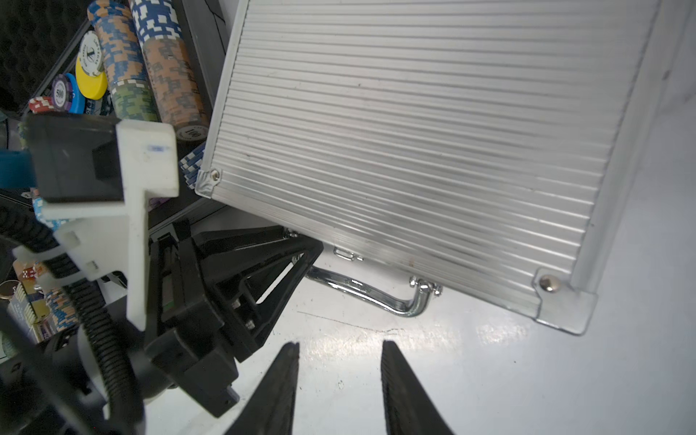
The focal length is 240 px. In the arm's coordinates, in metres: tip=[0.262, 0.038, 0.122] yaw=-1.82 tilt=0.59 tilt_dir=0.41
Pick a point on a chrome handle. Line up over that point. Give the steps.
Chrome handle: at (407, 309)
Going straight down, the gripper lands at: (394, 283)
Error right in the image ~ 0.011 m
Error up in the image ~ -0.019 m
Image right, in the arm's axes = (cos(yaw), sin(yaw)) = (cos(-1.82), sin(-1.82)) = (-0.247, -0.969)
Image up, in the arm's axes = (-sin(yaw), cos(yaw)) = (0.969, -0.247)
Move = error right * image right + error up * image up = 0.011 * (-0.247, -0.969) + (-0.019) * (0.969, -0.247) = (-0.021, -0.006) m
Target = tip + move = (0.262, 0.038) + (-0.021, -0.006) = (0.241, 0.032) m
Length of the move = sqrt((-0.021)**2 + (-0.006)**2) = 0.022 m
Lined up to begin with (within 0.02 m)? 0.022 >= 0.02, so no
